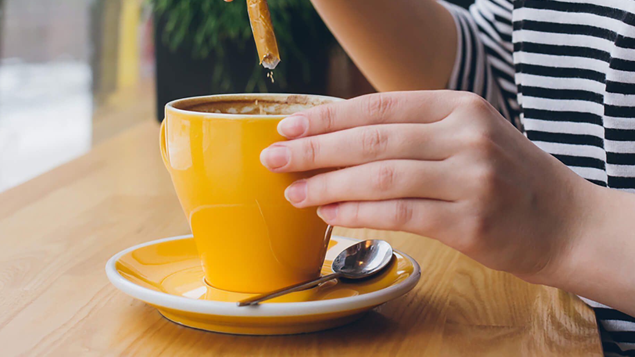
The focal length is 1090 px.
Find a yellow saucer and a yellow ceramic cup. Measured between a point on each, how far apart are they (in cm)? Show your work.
Yellow saucer: pixel (220, 310), depth ≈ 47.0 cm
Yellow ceramic cup: pixel (241, 190), depth ≈ 49.5 cm
Gap across the image ≈ 5.0 cm
Depth gap = 49.5 - 47.0 = 2.5 cm
Straight-line distance = sqrt(gap across the image^2 + depth gap^2) = sqrt(5.0^2 + 2.5^2) = 5.6 cm
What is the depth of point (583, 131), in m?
0.688
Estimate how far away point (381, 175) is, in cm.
47.7
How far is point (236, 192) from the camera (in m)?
0.496
